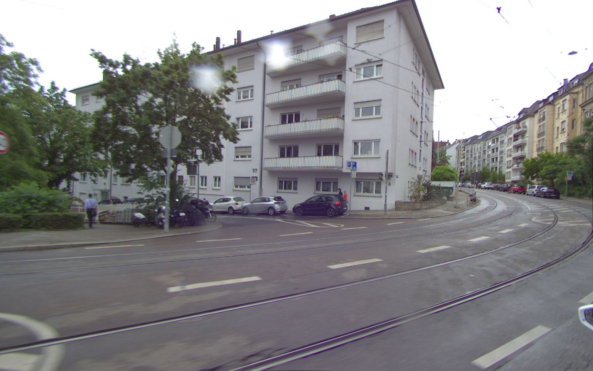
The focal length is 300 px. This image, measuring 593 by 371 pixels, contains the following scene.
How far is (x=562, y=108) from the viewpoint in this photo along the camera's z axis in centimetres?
5180

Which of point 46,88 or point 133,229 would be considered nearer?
point 133,229

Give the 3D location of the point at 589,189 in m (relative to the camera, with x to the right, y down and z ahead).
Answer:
(35.20, 0.21, 36.80)

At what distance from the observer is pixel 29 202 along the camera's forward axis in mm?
11750

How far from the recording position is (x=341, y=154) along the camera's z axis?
23.8 m

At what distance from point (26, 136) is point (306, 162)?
66.5 ft

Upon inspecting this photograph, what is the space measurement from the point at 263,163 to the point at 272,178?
158 cm

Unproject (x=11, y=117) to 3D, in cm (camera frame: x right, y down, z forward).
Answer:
(-2141, -501, 2265)

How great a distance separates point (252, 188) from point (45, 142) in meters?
18.4

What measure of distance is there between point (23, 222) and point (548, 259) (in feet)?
51.6

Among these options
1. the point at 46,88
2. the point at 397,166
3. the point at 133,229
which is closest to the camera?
the point at 133,229

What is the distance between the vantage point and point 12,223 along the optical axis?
10.1 meters

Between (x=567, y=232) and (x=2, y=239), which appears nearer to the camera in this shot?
(x=2, y=239)

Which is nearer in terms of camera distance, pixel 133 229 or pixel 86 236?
pixel 86 236

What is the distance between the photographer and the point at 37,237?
28.1ft

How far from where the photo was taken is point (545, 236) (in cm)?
1050

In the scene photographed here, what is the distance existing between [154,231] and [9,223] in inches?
181

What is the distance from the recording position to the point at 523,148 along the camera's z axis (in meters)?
70.8

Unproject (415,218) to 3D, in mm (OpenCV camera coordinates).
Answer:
(6266, 1598, 16336)

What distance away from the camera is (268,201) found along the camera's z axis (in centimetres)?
2362

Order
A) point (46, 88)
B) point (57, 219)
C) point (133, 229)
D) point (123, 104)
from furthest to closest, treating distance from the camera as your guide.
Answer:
point (46, 88), point (123, 104), point (57, 219), point (133, 229)

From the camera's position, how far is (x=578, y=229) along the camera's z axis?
40.9ft

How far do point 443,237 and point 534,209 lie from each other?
16678 mm
